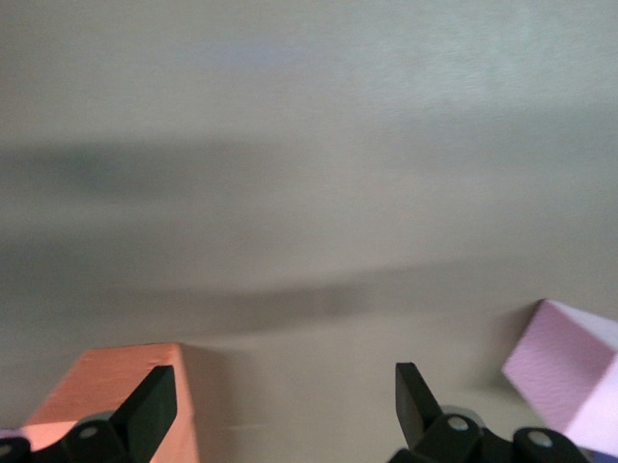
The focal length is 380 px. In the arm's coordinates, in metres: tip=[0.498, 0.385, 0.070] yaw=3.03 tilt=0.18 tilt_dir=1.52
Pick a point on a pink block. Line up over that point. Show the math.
Pink block: pixel (561, 366)
Where the gripper would land: (291, 294)
Error right in the image ≈ 0.158 m
Error up in the image ≈ -0.035 m
Image right, in the arm's axes = (cos(yaw), sin(yaw)) = (cos(3.03), sin(3.03)) = (-0.994, 0.111)
Image up, in the arm's axes = (-sin(yaw), cos(yaw)) = (-0.111, -0.994)
Move = error right · image right + error up · image up = 0.158 · (-0.994, 0.111) + (-0.035) · (-0.111, -0.994) = (-0.153, 0.052) m
New position = tip + move = (0.498, 0.385) + (-0.153, 0.052) = (0.345, 0.437) m
Length of the move = √((-0.153)² + 0.052²) = 0.162 m
Lined up to begin with (within 0.02 m)? 0.162 ≥ 0.02, so no
